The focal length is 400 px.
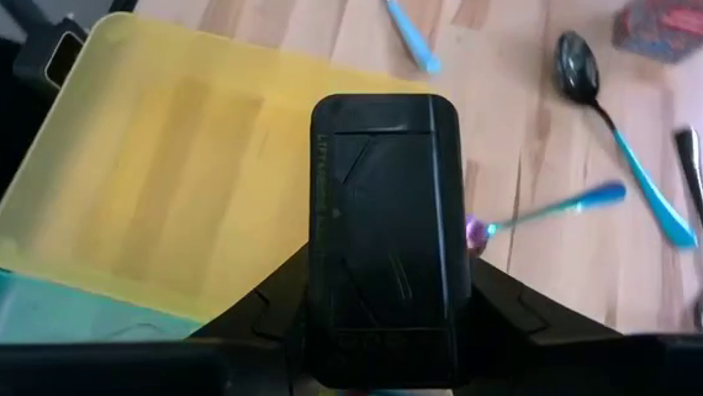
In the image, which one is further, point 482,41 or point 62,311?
point 482,41

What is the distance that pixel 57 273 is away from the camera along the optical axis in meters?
0.294

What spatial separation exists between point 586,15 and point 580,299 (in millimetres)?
263

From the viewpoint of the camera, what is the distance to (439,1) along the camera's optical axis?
1.231ft

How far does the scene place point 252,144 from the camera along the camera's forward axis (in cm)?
33.1

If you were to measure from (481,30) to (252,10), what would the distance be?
212 mm

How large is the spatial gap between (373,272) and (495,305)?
22mm

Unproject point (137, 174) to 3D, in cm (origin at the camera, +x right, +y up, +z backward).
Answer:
(-17.3, 1.9, -32.1)

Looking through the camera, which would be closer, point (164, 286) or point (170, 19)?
point (164, 286)

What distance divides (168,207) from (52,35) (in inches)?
5.97

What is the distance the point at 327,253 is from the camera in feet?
0.248

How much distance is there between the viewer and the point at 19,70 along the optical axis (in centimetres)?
28.2

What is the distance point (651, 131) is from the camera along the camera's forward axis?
34.9cm

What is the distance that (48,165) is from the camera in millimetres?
278

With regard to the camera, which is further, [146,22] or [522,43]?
[522,43]

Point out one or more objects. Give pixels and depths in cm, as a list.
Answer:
- dark green rectangular box (384,238): 7.6 cm

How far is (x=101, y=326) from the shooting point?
0.951 ft

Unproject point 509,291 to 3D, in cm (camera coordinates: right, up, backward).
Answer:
(3.0, -1.8, -7.6)
